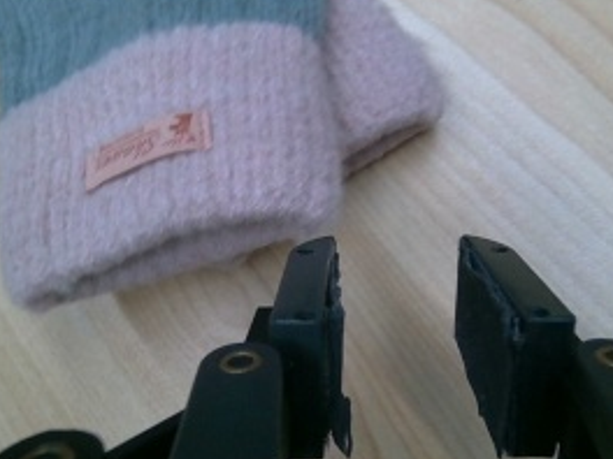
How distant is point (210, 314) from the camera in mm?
138

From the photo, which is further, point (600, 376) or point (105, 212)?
point (105, 212)

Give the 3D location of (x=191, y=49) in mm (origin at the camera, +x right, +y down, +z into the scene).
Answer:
(-26, -42, 122)

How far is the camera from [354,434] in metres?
0.125

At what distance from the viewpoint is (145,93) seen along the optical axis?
11.9cm

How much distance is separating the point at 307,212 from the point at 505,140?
2.58 inches

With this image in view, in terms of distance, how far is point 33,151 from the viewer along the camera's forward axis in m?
0.122

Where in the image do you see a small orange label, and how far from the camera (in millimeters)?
[149,154], 112 millimeters

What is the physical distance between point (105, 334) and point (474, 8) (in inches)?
5.56

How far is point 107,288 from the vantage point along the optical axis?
11.8cm

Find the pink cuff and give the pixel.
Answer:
(166, 198)

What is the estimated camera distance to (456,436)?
12.2cm

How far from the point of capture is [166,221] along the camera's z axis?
0.107 metres

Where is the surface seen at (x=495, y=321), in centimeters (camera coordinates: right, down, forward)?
(3.0, 1.4, 7.6)

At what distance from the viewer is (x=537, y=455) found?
0.239 ft

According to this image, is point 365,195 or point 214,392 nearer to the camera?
point 214,392

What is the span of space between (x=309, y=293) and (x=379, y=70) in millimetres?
73

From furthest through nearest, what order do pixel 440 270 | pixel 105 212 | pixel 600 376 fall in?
pixel 440 270 → pixel 105 212 → pixel 600 376

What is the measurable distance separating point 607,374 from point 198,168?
0.274ft
